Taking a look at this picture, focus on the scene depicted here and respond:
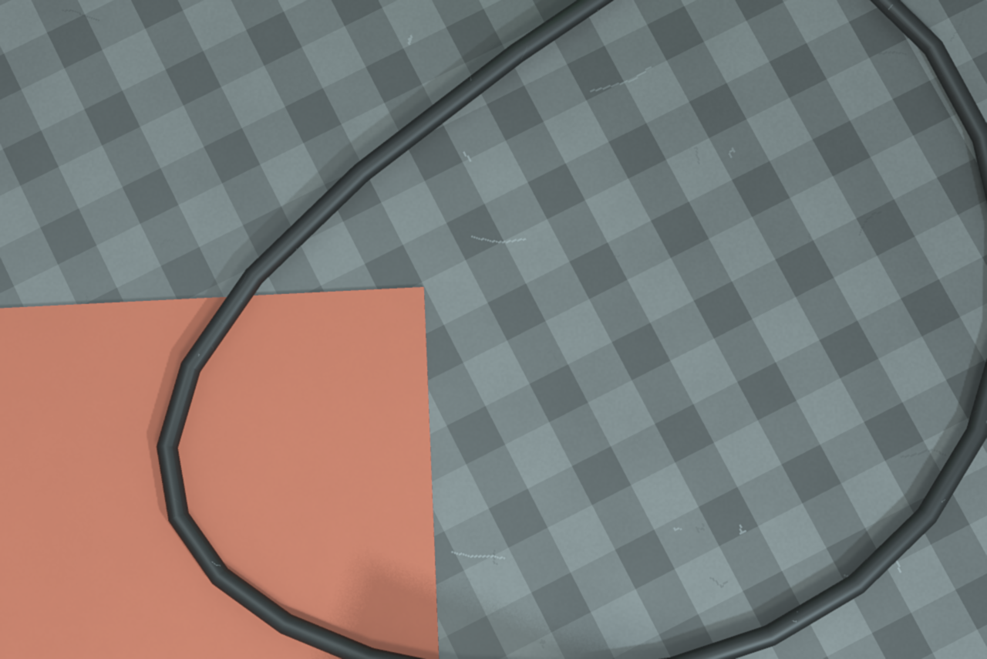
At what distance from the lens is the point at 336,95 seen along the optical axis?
0.474 meters

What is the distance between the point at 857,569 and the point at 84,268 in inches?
7.28

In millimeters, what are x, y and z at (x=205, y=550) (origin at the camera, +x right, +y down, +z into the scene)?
(-63, 48, 451)

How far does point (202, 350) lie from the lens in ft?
1.504

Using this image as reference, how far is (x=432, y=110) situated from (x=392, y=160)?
0.047ft

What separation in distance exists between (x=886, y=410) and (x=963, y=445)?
0.061 feet

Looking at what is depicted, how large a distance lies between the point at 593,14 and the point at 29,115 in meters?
0.131

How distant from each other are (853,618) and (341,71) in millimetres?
169

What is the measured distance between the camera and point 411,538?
0.455 meters

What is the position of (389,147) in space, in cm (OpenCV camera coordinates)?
(-2.4, -4.1, 46.6)

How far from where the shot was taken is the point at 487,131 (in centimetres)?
47.2

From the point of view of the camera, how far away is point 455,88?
469 mm

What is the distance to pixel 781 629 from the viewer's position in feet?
1.458

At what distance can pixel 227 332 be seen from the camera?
0.461m

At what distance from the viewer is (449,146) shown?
1.547 ft

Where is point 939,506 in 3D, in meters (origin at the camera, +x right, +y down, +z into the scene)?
(0.097, 0.038, 0.449)

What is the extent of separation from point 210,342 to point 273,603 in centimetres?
6.0

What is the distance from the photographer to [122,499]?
45.8cm
